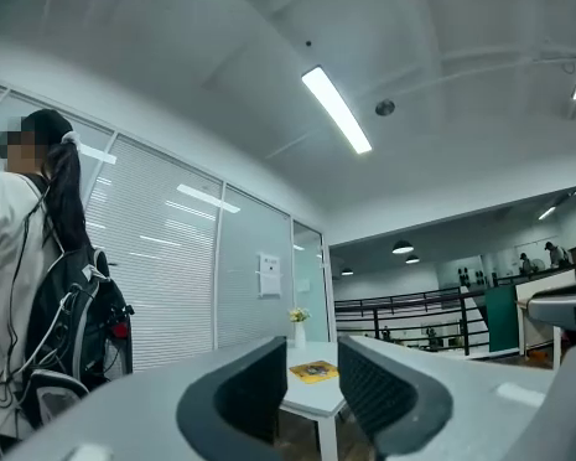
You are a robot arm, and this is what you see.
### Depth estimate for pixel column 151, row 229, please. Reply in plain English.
It's 1.26 meters away.

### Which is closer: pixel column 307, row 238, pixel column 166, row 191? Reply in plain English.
Pixel column 166, row 191, it seems.

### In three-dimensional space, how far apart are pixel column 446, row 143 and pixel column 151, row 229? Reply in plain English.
Around 3.98 meters, point to point.

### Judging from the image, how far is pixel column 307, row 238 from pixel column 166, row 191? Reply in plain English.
Somewhere around 2.05 meters.

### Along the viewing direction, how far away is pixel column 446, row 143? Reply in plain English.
Roughly 2.30 meters from the viewpoint.

